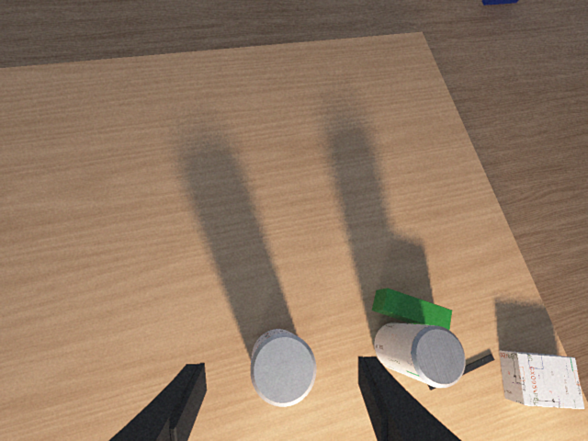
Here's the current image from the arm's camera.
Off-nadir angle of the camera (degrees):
19
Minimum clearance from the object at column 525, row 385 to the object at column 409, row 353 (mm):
140
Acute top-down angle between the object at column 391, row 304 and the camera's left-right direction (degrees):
18
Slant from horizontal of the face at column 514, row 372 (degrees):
90
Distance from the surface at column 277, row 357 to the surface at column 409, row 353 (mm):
153
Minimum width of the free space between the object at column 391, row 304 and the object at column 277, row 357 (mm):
122
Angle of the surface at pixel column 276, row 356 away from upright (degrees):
90
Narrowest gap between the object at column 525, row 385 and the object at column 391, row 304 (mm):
112
